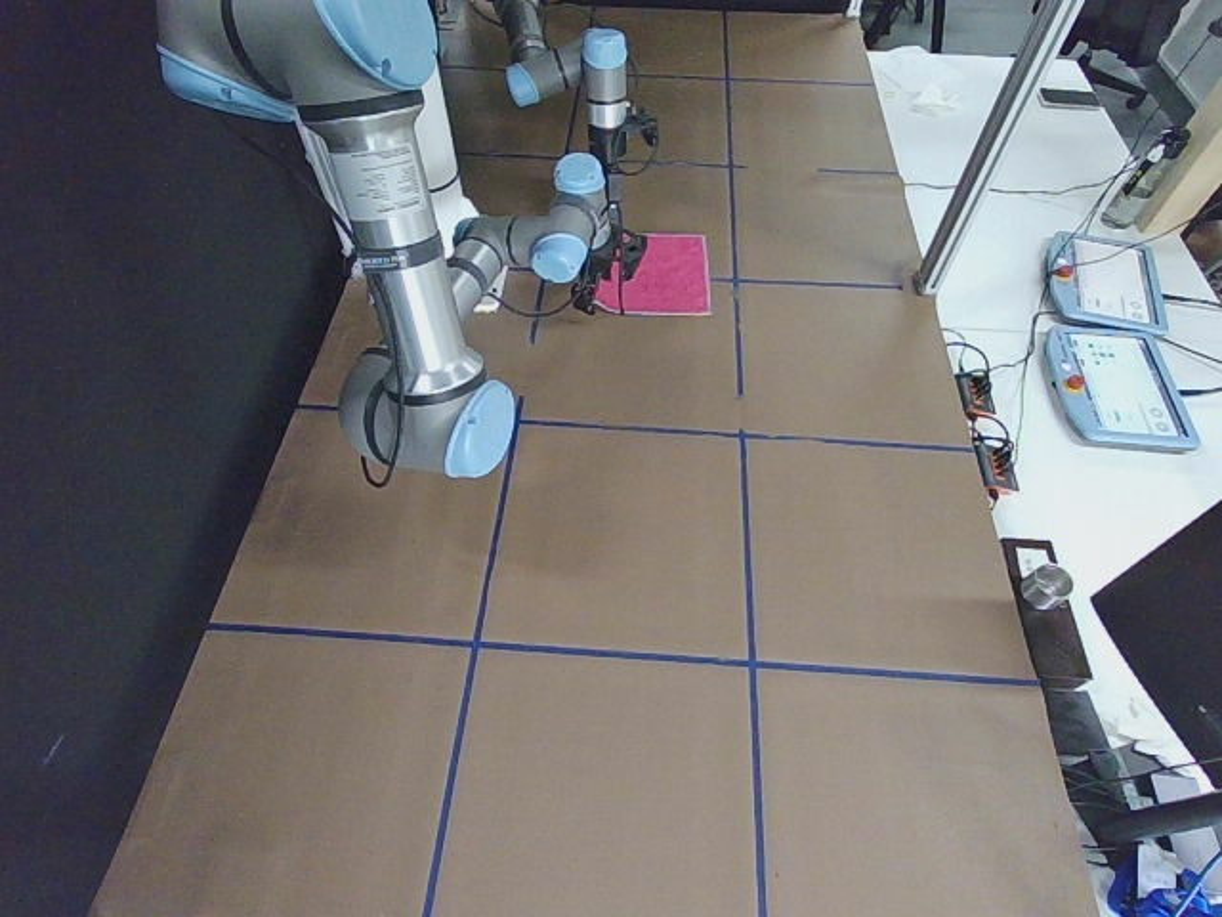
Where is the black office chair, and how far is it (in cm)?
(1135, 35), 297.6 cm
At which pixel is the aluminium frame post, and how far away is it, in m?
(1045, 46), 1.025 m
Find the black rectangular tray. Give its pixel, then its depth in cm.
(1058, 652), 105.8 cm
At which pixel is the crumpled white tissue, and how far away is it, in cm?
(934, 106), 203.8 cm
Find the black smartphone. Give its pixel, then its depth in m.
(1056, 96), 2.052 m
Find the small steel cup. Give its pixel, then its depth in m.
(1047, 587), 1.097 m
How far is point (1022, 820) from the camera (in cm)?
89.1
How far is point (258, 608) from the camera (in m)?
1.06
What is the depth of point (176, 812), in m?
0.90
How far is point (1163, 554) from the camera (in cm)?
87.6
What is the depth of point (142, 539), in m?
1.01
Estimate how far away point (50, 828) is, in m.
0.88
